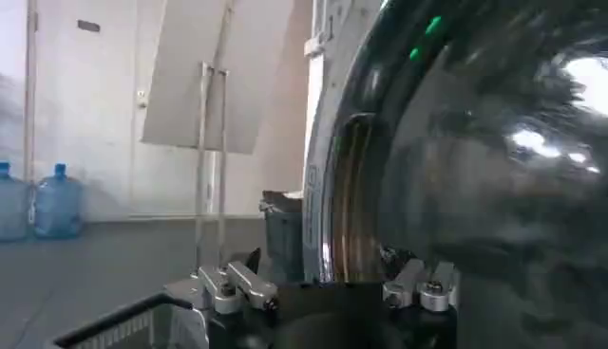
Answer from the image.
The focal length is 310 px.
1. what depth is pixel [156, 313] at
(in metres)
0.812 metres from the camera.
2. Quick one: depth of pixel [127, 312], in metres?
0.747 metres or so.
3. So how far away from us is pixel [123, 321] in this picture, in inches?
It's roughly 28.9 inches from the lens.
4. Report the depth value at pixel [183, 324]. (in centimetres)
It's 80.1 centimetres away.
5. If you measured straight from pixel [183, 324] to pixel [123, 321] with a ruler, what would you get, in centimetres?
Roughly 14.3 centimetres.
